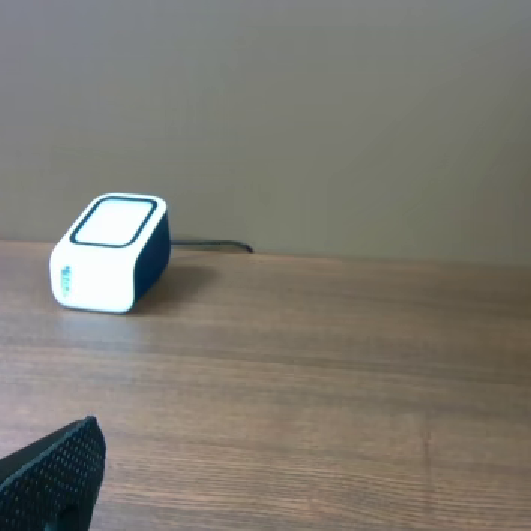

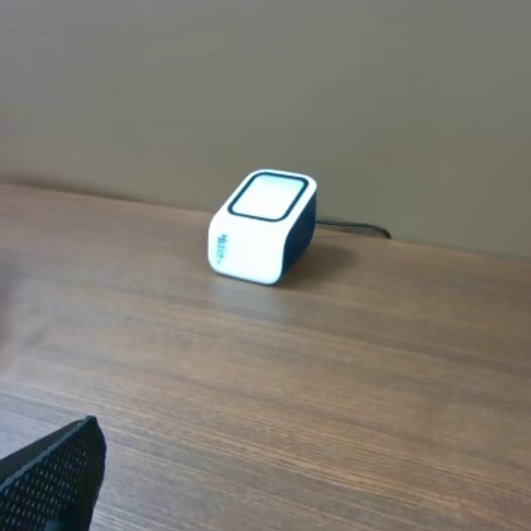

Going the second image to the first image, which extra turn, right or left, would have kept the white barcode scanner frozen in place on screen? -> left
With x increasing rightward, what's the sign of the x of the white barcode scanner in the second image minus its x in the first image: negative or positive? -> positive
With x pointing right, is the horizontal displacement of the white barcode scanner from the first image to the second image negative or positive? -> positive
